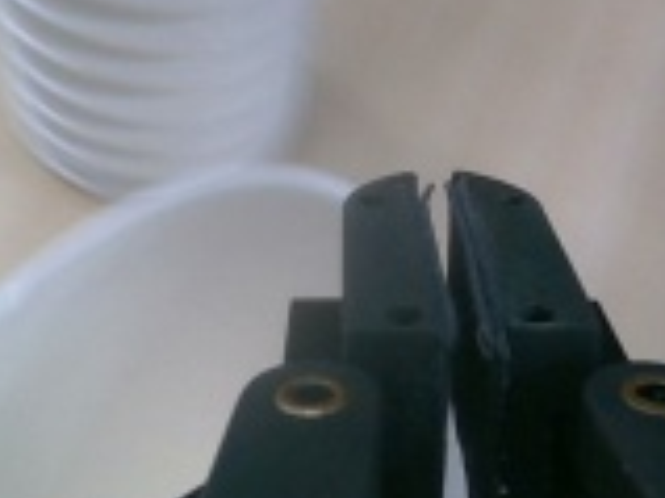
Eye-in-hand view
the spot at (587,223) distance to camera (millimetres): 288
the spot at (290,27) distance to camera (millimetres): 239
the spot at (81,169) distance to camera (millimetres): 258
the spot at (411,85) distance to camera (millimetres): 307
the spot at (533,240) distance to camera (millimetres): 93
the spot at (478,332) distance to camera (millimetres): 85
